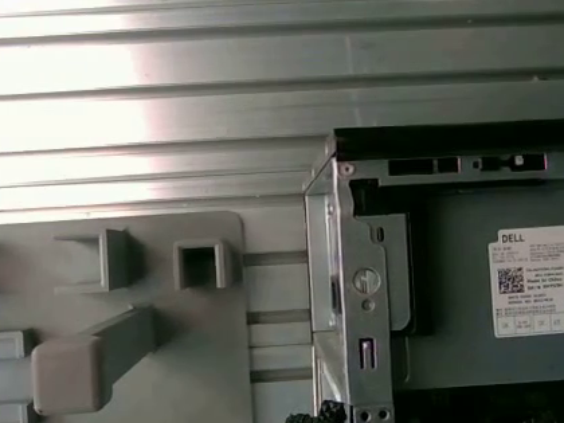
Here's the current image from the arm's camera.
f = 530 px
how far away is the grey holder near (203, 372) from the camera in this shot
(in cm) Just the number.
35.3
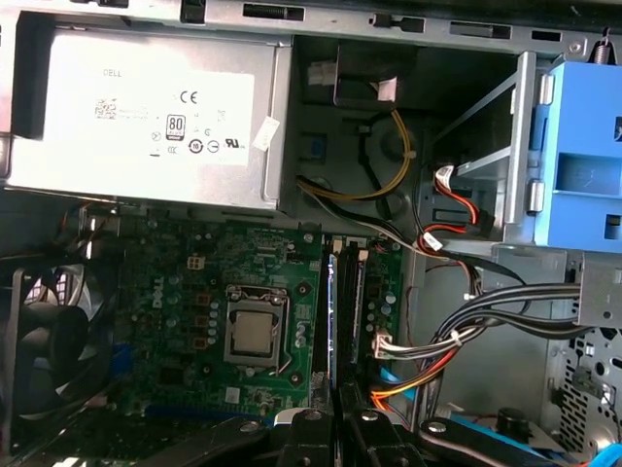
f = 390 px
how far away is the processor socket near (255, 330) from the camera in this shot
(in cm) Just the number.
31.8
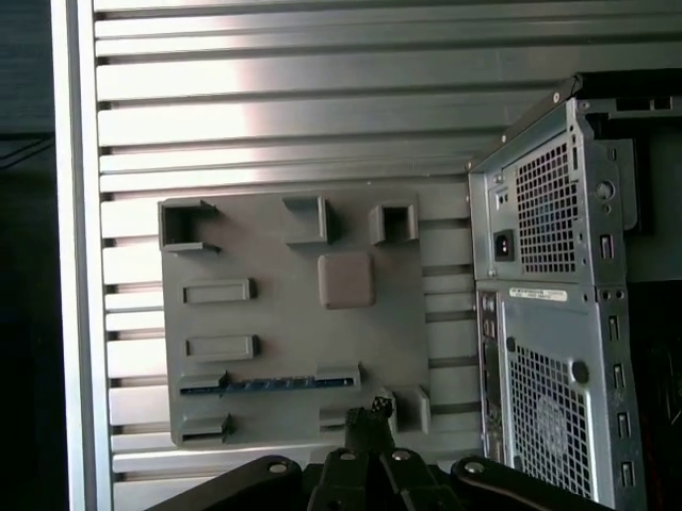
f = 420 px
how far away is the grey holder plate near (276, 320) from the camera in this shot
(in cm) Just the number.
35.3
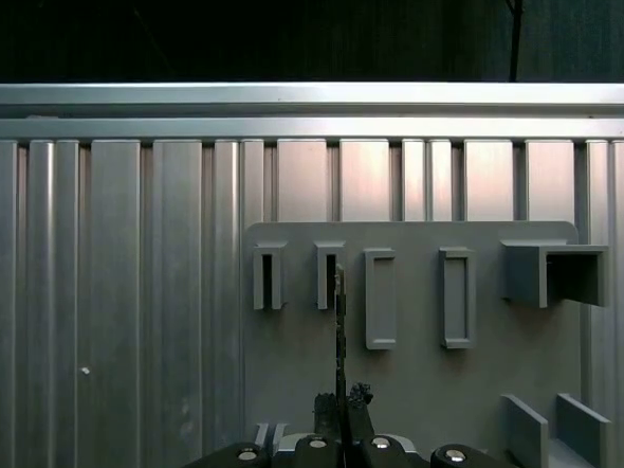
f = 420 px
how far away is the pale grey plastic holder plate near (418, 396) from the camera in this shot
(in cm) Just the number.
25.7
